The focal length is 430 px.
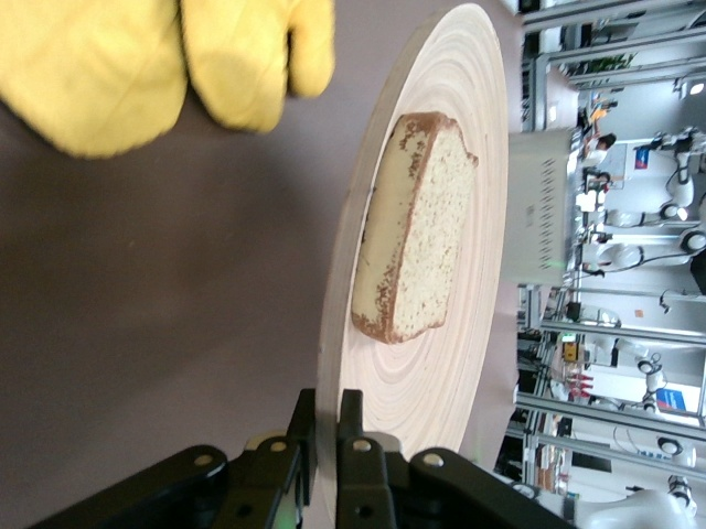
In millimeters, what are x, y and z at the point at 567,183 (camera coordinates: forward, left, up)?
(616, -306, 125)

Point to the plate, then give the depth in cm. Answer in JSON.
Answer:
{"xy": [463, 365], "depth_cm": 34.7}

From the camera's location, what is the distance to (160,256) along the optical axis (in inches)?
9.28

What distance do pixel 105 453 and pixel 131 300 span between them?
0.256ft

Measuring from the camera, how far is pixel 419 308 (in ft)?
0.698

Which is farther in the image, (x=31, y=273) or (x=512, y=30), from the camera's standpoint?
(x=512, y=30)

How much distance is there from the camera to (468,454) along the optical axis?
912 millimetres

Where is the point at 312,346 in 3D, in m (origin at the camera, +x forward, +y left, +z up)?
(0.367, 0.038, -0.066)

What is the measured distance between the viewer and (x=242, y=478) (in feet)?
0.337

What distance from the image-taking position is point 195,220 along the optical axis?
25.5cm

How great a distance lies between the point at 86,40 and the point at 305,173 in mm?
182

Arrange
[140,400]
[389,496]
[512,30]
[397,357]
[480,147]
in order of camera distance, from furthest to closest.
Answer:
[512,30], [480,147], [397,357], [140,400], [389,496]

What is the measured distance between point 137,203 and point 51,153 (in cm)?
4.4

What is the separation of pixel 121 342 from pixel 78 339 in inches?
0.85

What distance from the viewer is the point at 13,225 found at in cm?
17.5

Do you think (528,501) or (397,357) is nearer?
(528,501)

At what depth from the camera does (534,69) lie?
5.583 ft

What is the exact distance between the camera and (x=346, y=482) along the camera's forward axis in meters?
0.096
